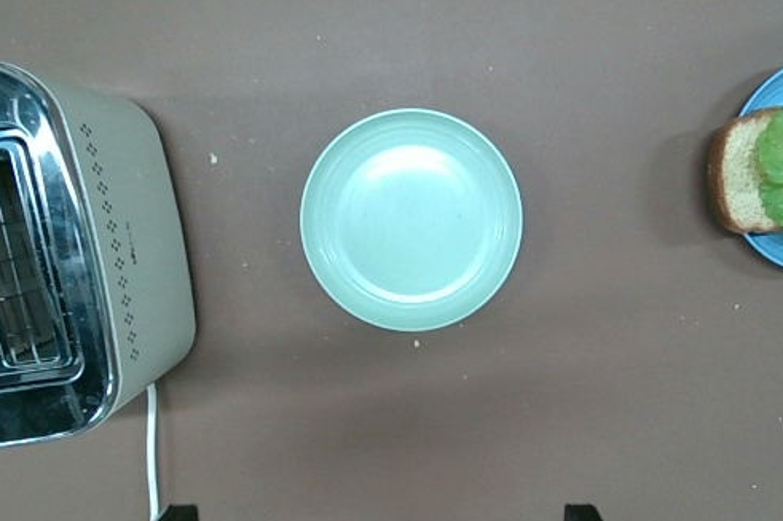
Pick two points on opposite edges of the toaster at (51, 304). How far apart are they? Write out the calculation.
Real size ≈ 23.6 cm
Edges: (51, 80), (51, 438)
Size in the image = 438 − 80 = 358 px
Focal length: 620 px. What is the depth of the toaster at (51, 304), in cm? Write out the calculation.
Depth = focal length × real size / size in the image = 620 × 23.6 / 358 = 40.9 cm
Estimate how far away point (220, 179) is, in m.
0.565
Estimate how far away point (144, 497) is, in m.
0.614
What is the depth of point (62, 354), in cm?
40.5
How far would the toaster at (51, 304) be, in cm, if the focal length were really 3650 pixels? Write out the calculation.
Depth = focal length × real size / size in the image = 3650 × 23.6 / 358 = 240.6 cm
